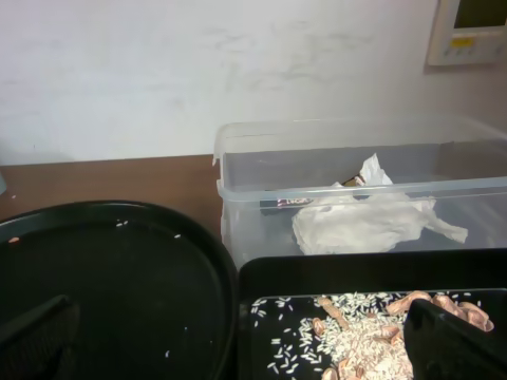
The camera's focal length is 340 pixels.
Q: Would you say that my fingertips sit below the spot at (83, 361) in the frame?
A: No.
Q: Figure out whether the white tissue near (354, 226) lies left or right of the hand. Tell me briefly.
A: The white tissue near (354, 226) lies to the gripper's right.
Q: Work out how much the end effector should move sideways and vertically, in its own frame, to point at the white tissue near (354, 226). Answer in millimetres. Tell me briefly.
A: Move 118 mm right and 114 mm down.
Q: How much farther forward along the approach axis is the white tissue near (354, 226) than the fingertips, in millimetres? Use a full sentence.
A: The approach depth from the fingertips to the white tissue near (354, 226) is about 240 mm.
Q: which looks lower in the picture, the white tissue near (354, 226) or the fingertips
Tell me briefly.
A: The fingertips are lower in the picture.
